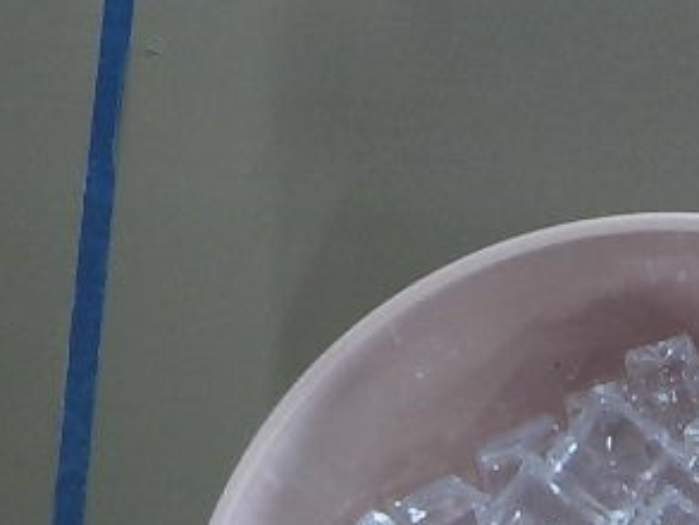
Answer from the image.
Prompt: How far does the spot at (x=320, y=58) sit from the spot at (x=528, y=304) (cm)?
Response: approximately 11.5 centimeters

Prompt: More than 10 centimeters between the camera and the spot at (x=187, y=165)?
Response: yes

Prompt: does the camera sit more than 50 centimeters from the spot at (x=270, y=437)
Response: no

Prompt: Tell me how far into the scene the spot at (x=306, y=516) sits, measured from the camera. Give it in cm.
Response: approximately 27.0 centimeters

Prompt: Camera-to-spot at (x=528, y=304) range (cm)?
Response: approximately 25.8 centimeters

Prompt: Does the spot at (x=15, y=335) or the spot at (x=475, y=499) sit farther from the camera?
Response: the spot at (x=15, y=335)

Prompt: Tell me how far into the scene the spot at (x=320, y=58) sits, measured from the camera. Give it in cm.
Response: approximately 33.3 centimeters

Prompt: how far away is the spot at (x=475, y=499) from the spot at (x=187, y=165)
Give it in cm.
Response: approximately 13.3 centimeters

